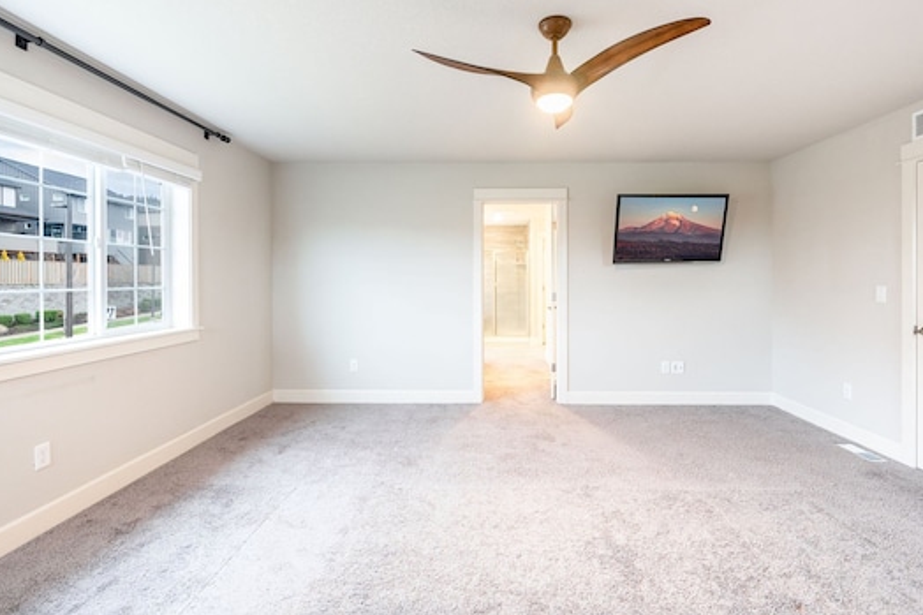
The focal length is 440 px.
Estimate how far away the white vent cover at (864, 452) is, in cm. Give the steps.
Opposite edges: (838, 443), (885, 462)
Real size ≈ 35.4 cm
Apparent size = √((885 - 838)² + (462 - 443)²) = 51 px
Distance from the camera = focal length · real size / apparent size = 440 · 35.4 / 51 = 305.4 cm
